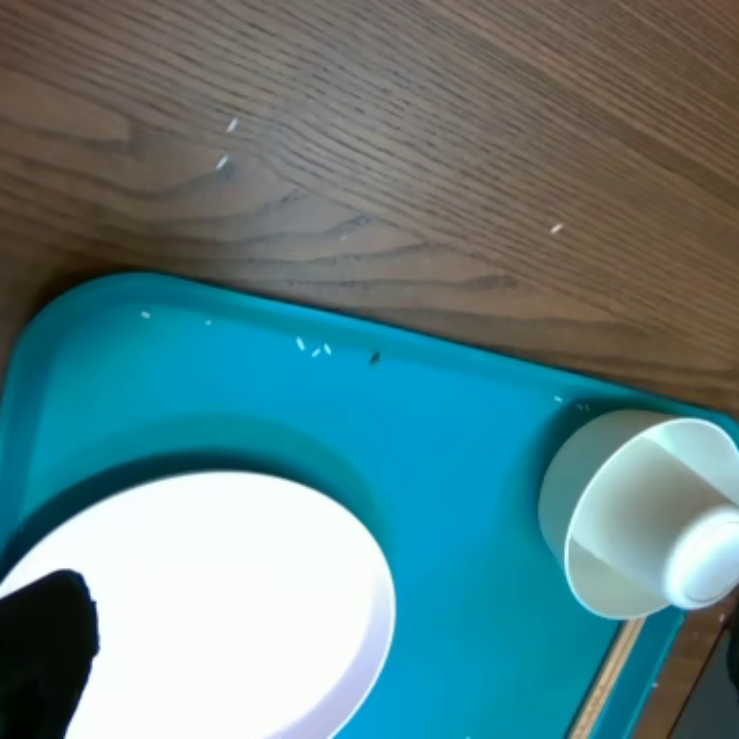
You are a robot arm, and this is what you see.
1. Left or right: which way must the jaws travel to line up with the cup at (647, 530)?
Right.
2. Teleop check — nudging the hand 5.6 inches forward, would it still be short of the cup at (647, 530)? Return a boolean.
True
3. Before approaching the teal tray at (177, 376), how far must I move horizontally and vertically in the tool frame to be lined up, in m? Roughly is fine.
Left by 0.10 meters, then down by 0.05 meters.
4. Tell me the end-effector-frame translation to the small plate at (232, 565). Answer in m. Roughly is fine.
Left by 0.08 meters, then down by 0.14 meters, then forward by 0.16 meters.
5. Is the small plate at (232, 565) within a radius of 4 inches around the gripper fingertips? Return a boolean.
False
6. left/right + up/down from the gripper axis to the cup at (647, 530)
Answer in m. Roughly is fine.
Right by 0.11 meters, then down by 0.14 meters.
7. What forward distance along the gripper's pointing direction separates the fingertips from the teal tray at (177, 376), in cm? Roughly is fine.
About 18 centimeters.
